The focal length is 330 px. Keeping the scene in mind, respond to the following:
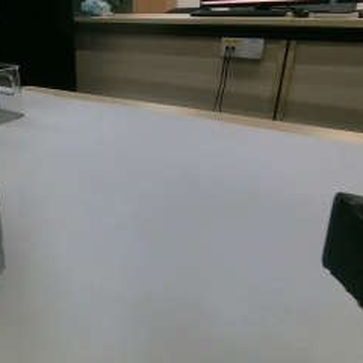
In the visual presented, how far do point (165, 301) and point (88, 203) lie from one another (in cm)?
12.1

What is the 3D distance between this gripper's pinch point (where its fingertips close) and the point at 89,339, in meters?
0.10

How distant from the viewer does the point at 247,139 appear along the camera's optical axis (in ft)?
1.35

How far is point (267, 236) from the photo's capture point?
250mm

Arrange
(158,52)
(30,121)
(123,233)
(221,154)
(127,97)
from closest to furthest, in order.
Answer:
(123,233), (221,154), (30,121), (158,52), (127,97)

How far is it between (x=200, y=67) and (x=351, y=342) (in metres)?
1.50

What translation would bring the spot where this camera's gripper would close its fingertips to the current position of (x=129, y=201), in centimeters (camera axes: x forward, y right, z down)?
(16.8, -3.7, 1.1)

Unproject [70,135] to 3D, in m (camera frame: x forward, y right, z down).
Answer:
(0.408, -0.143, -0.060)

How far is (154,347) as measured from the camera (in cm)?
16.6

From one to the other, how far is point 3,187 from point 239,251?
217 millimetres

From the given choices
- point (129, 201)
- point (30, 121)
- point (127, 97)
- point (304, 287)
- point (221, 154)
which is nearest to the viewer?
point (304, 287)

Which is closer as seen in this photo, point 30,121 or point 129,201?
point 129,201

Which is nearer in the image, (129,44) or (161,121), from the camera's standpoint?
(161,121)

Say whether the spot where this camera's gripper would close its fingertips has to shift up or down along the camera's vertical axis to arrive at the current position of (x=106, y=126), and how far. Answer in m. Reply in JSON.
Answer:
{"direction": "up", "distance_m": 0.082}

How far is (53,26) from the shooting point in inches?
51.67

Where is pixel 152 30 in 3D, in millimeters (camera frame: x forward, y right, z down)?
(1337, -123, -616)

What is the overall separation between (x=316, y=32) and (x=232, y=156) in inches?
35.06

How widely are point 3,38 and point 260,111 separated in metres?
1.13

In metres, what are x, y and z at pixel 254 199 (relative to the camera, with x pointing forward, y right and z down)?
(0.294, 0.061, 0.015)

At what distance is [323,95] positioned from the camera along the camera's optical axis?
58.15 inches

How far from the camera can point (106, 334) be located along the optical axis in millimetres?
169

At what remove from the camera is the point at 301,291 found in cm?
20.6

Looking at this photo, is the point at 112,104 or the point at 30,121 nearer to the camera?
the point at 30,121

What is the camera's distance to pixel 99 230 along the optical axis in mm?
244

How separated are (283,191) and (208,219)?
0.09 meters

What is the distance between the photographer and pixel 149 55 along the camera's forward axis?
5.235 ft

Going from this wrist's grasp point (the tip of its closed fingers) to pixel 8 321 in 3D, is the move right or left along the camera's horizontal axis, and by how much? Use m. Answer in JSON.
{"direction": "left", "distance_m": 0.087}
